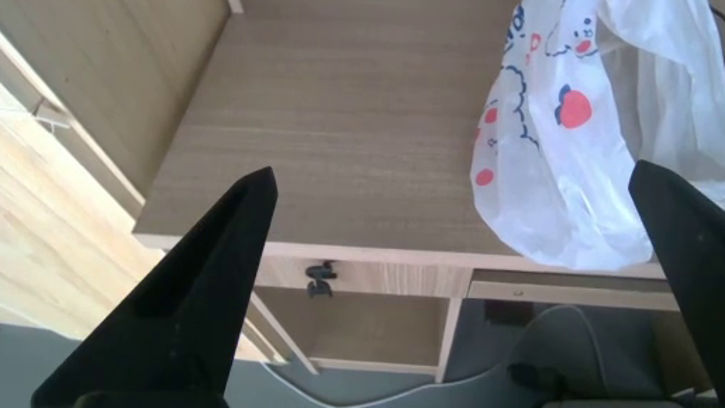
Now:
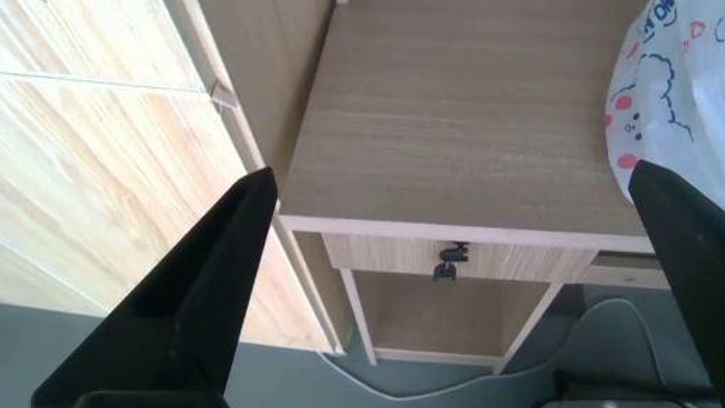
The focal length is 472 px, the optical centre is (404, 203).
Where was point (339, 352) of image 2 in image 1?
[281, 361]
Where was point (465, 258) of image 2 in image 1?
[334, 275]
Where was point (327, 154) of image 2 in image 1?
[192, 170]
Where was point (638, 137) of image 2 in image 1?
[496, 152]
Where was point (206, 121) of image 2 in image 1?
[40, 140]
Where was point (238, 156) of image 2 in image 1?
[90, 174]
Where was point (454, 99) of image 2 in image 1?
[332, 111]
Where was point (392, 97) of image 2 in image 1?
[269, 110]
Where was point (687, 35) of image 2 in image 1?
[528, 48]
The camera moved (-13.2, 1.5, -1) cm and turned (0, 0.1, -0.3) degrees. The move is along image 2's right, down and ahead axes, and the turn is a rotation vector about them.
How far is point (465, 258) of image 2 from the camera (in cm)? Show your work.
In image 1: (334, 275)
Lens distortion: small
With the camera's turn undone = (334, 275) rotated by (0, -0.1, 0.3) degrees = (333, 275)
Shift in x = 333 - 465 = -132 px
Pixels from centre = 333 - 404 = -71 px
Depth = (focal length * move right - pixels from centre * move ahead) / shift = (472 * (-13.2) - (-71) * (-1)) / (-132) = (-6230.4 - 71) / (-132) = -6301.4 / (-132) = 47.7 cm
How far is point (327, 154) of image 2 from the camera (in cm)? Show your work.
In image 1: (192, 170)
Lens distortion: small
With the camera's turn undone = (192, 170) rotated by (0, -0.1, 0.3) degrees = (191, 169)
Shift in x = 191 - 327 = -136 px
Pixels from centre = 191 - 404 = -213 px
Depth = (focal length * move right - pixels from centre * move ahead) / shift = (472 * (-13.2) - (-213) * (-1)) / (-136) = (-6230.4 - 213) / (-136) = -6443.4 / (-136) = 47.4 cm
